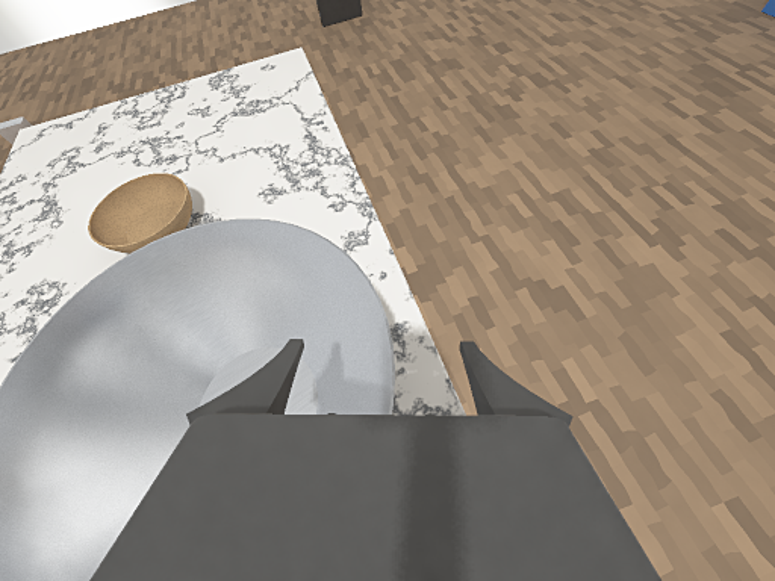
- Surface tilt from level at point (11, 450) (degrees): 66
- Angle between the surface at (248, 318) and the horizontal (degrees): 43
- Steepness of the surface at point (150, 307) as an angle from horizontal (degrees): 55
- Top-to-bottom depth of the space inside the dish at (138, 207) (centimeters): 3.2
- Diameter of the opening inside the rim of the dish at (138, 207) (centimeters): 11.2
